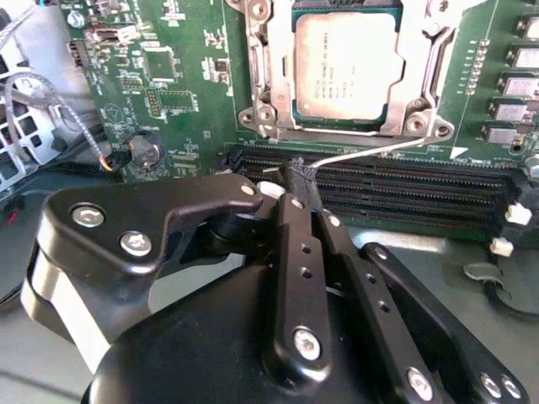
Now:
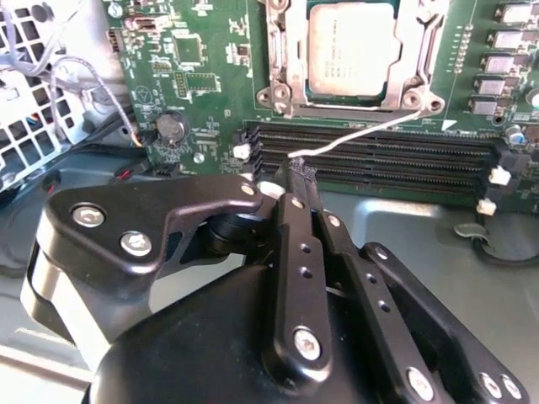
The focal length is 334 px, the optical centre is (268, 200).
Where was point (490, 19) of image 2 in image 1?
[510, 33]
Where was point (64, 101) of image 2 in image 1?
[29, 118]
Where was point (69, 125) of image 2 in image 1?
[36, 144]
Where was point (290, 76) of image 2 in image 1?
[275, 96]
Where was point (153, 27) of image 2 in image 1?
[116, 39]
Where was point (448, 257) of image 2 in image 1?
[457, 304]
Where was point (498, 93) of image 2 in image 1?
[519, 119]
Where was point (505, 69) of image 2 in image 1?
[527, 92]
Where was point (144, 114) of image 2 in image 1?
[116, 133]
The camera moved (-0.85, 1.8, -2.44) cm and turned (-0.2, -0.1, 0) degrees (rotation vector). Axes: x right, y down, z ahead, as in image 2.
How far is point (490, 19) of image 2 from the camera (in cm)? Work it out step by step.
In image 1: (510, 33)
Lens distortion: small
With the camera's turn undone = (510, 33) rotated by (0.2, 0.1, 0) degrees = (511, 31)
Shift in x = 511 - 490 = 21 px
Pixels from centre = 511 - 268 = 243 px
Depth = (focal length × move right - pixels from centre × move ahead) / shift = (334 × (-0.85) - 243 × (-2.44)) / 21 = (-283.9 - (-592.92)) / 21 = 309.02 / 21 = 14.7 cm
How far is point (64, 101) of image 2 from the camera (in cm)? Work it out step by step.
In image 1: (29, 118)
Lens distortion: small
With the camera's turn undone = (29, 118) rotated by (0.2, 0.1, 0) degrees = (30, 117)
Shift in x = 30 - 64 = -34 px
Pixels from centre = 30 - 268 = -238 px
Depth = (focal length × move right - pixels from centre × move ahead) / shift = (334 × (-0.85) - (-238) × (-2.44)) / (-34) = (-283.9 - 580.72) / (-34) = -864.62 / (-34) = 25.4 cm
